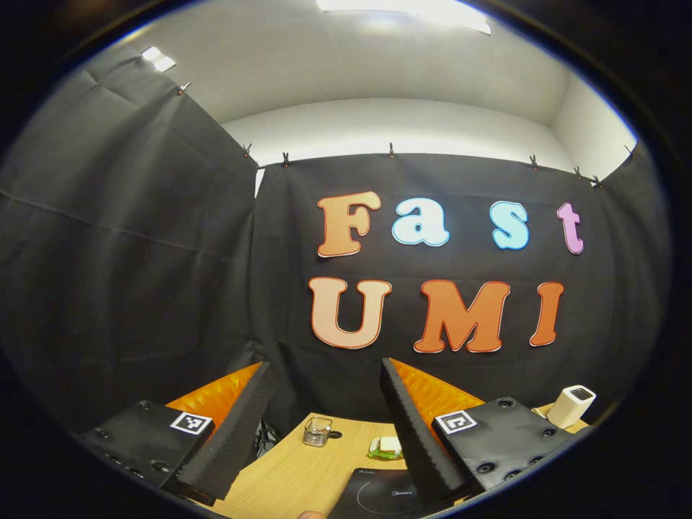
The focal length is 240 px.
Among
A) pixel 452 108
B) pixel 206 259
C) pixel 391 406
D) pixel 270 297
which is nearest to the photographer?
pixel 391 406

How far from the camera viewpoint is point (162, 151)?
456mm

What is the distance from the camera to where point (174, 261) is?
56.0cm

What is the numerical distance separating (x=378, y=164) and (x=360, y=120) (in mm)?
1006

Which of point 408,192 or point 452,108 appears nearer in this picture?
point 408,192

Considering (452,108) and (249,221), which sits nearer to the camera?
(249,221)

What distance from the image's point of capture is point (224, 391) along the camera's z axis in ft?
0.301

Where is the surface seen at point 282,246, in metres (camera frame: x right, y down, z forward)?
(-0.301, -0.073, 1.073)

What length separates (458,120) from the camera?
1441 mm

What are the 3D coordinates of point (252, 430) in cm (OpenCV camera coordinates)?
(-4.5, 10.1, 8.0)

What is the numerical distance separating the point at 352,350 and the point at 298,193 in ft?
2.879

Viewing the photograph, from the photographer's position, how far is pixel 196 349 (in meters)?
0.604

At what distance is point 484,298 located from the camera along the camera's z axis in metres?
0.747

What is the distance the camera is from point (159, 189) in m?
0.478

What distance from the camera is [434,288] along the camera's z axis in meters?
0.808

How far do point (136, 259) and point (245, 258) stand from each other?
61.8 centimetres

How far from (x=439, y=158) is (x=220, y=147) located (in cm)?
100.0
